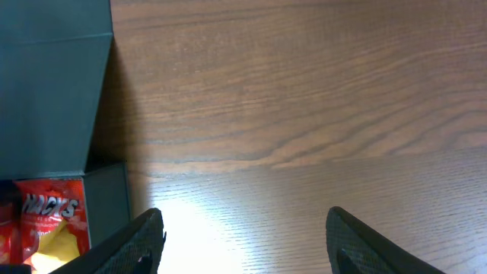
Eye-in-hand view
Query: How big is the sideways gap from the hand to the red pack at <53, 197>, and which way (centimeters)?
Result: Left 21.3 cm
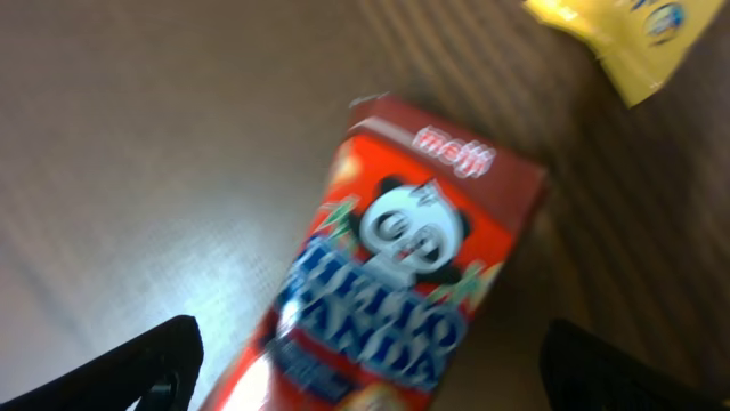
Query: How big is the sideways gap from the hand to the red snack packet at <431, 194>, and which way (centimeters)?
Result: Right 2.0 cm
